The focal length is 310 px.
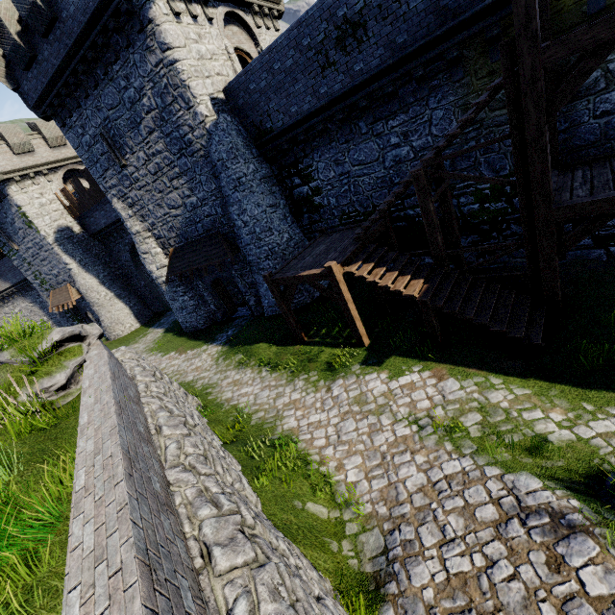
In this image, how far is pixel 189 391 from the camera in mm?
12656

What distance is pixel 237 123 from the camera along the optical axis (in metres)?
13.6

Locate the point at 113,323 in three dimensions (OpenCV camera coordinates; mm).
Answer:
(-16982, 1391, 26969)

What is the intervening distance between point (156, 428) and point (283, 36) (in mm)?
12930

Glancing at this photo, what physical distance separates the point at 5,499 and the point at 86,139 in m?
19.0

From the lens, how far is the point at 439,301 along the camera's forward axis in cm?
834

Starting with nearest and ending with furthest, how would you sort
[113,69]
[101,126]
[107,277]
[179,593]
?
[179,593] → [113,69] → [101,126] → [107,277]

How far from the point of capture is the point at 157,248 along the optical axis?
18.8 meters

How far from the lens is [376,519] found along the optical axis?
19.1 ft

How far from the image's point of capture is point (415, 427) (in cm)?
710

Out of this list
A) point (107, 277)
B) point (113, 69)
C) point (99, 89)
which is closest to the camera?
point (113, 69)

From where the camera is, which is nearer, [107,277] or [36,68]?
[36,68]

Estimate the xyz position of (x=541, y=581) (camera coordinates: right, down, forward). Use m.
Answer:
(2.93, 3.43, 3.85)

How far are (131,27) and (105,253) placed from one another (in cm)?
1983

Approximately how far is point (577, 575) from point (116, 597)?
16.4ft

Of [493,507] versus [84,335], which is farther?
[84,335]

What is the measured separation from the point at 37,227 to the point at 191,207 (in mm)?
16786

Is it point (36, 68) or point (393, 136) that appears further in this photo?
point (36, 68)

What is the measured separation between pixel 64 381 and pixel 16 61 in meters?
16.9

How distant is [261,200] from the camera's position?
13875mm

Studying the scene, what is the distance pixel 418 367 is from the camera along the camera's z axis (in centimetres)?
859

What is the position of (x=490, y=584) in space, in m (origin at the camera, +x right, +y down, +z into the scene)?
(2.44, 3.70, 4.10)

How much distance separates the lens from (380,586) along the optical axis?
4852mm
